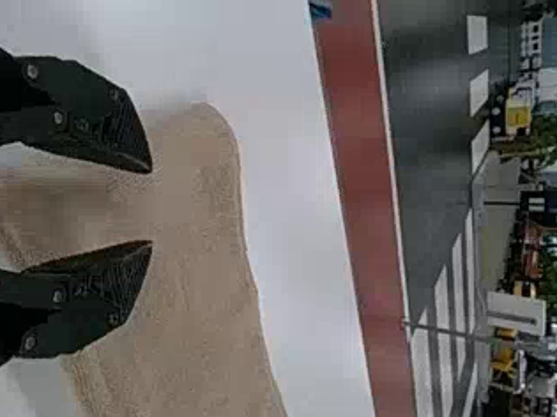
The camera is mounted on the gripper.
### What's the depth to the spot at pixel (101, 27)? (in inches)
10.3 inches.

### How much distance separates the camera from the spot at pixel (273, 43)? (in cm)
41.2 centimetres.

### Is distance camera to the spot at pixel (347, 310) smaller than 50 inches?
Yes.

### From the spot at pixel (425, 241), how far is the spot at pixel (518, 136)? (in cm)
534.9 centimetres.

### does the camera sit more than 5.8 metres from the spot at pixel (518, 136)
Yes.

